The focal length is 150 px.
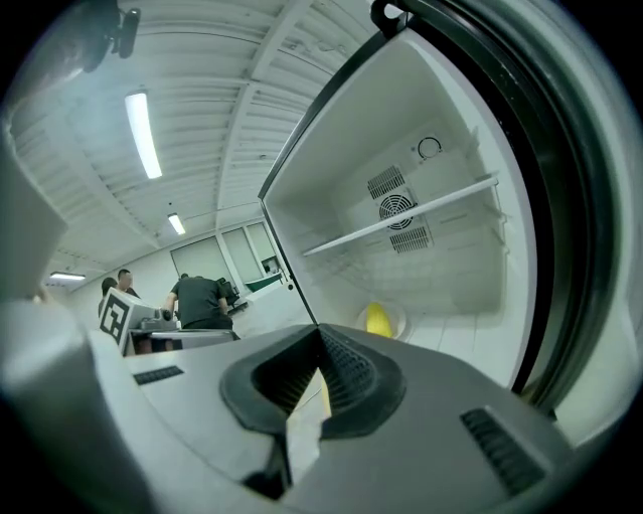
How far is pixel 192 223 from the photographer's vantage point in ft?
11.03

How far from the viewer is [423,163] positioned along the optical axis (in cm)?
24.3

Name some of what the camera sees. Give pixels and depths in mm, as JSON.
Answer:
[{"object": "corn", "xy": [379, 321], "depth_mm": 321}]

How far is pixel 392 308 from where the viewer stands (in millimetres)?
404

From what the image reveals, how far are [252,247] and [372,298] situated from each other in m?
5.35

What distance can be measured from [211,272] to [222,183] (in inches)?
121.80

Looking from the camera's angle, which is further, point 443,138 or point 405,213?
point 443,138

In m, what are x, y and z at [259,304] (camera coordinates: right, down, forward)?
(-1.016, 0.775, 2.328)

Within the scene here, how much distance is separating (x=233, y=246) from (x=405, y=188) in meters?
5.59

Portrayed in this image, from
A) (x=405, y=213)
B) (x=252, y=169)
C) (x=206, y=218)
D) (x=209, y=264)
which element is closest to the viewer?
(x=405, y=213)

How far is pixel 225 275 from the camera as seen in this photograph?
14.960ft

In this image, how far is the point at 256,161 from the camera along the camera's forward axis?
252.3 cm

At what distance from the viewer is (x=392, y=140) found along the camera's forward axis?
24.8 cm

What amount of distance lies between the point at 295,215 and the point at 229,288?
5148 mm

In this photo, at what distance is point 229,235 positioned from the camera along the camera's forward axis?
15.852ft

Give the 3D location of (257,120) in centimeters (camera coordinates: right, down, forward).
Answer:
(-90.9, -192.3, 160.3)

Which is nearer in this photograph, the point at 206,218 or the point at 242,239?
the point at 206,218

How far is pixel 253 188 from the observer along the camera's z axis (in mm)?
3417
